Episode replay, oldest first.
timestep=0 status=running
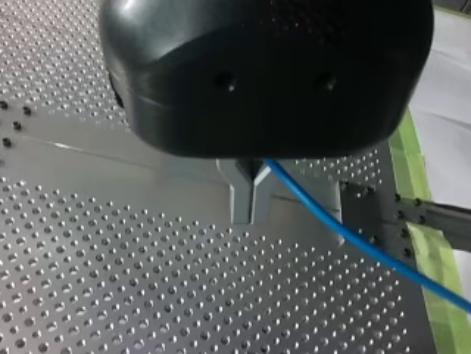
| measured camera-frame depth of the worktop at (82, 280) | 17.2 inches |
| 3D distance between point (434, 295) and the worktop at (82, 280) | 15.4 inches |
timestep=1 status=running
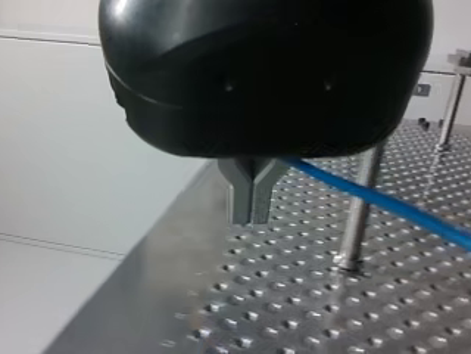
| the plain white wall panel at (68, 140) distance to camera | 53.4 inches |
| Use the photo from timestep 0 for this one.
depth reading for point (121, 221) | 19.4 inches |
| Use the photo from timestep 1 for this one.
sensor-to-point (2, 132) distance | 54.8 inches |
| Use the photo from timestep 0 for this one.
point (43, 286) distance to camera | 16.7 inches |
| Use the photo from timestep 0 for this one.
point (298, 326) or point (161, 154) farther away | point (161, 154) |
